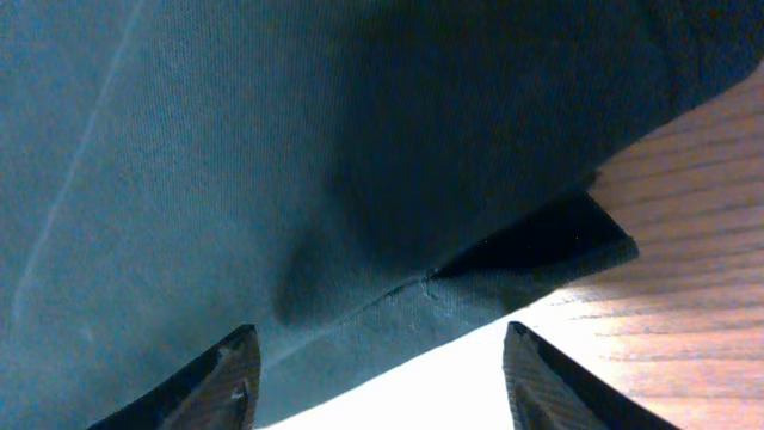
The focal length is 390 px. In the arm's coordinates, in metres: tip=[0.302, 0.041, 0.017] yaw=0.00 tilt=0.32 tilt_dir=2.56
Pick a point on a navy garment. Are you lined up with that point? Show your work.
Navy garment: pixel (275, 154)
Where the gripper would land: (401, 304)
Error right in the image ~ -0.040 m
Error up in the image ~ 0.045 m
Image right, in the arm's axes = (cos(yaw), sin(yaw)) = (cos(0.00), sin(0.00)) = (1.000, 0.000)
Image up, in the arm's axes = (-sin(yaw), cos(yaw)) = (0.000, 1.000)
Move = error right * image right + error up * image up = -0.040 * (1.000, 0.000) + 0.045 * (0.000, 1.000) = (-0.040, 0.045) m
Goal = tip + move = (0.302, 0.041) + (-0.040, 0.045) = (0.262, 0.086) m
Distance to move = sqrt((-0.040)**2 + 0.045**2) = 0.060 m
Lined up (within 0.02 m)? 0.060 >= 0.02, so no
